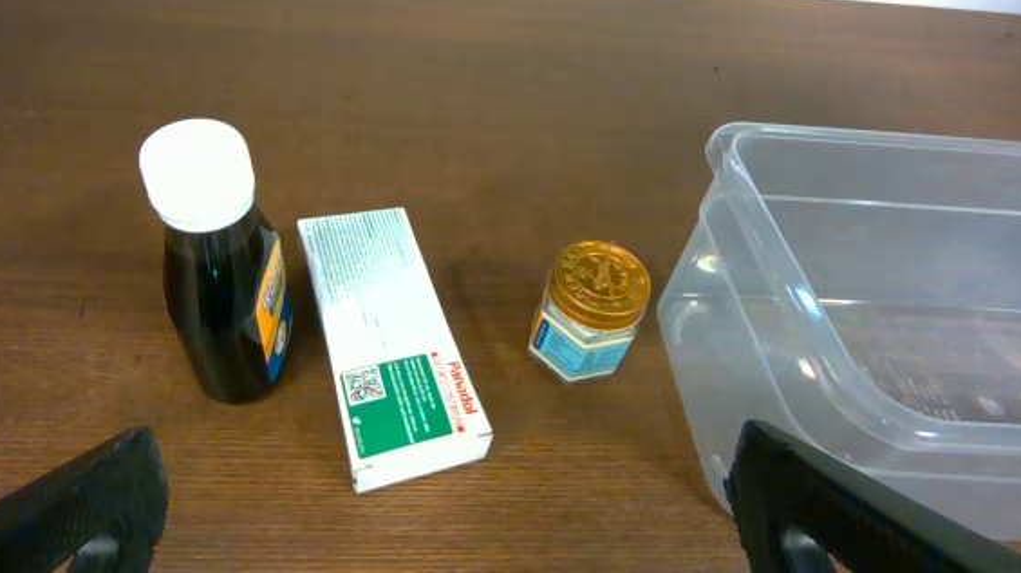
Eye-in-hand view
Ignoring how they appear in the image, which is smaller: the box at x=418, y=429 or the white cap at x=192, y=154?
The white cap.

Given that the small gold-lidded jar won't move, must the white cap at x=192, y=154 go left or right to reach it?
Right.

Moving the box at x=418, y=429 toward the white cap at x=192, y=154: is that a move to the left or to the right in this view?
Left.

